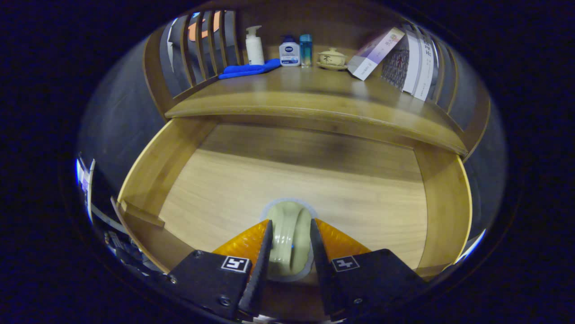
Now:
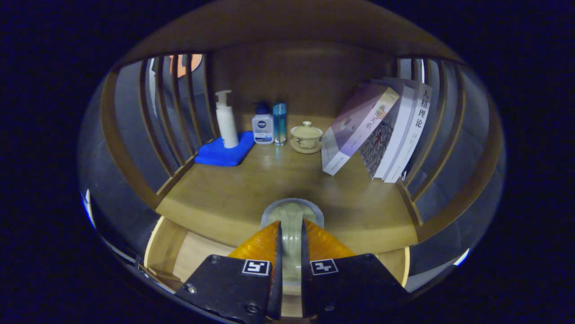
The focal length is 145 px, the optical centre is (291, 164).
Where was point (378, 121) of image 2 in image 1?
[394, 42]
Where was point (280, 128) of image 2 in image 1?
[306, 54]
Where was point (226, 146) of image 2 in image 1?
[252, 64]
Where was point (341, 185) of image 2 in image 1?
[372, 89]
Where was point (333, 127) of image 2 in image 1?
[357, 54]
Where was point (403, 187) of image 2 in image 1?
[433, 104]
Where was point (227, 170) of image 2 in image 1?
[253, 77]
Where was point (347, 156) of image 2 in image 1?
[374, 63]
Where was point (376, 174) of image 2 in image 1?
[405, 87]
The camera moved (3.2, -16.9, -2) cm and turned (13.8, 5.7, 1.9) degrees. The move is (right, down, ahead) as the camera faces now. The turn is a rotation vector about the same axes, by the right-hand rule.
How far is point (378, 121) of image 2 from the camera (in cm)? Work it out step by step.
Same point in image 1: (394, 42)
Lens distortion: too large to triangulate
Estimated depth: about 21.1 cm
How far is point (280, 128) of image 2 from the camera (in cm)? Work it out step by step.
Same point in image 1: (306, 54)
Lens distortion: too large to triangulate
Estimated depth: about 38.1 cm
